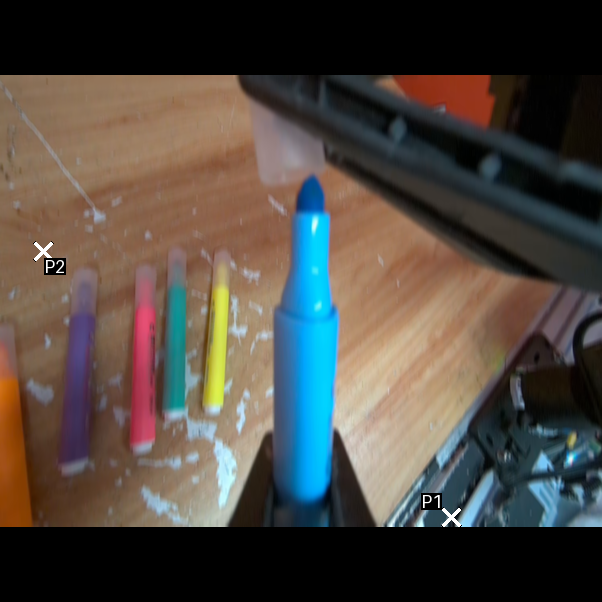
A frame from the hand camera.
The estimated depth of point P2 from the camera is 21.5cm.
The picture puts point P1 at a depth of 26.1cm.
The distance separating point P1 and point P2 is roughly 41.9cm.
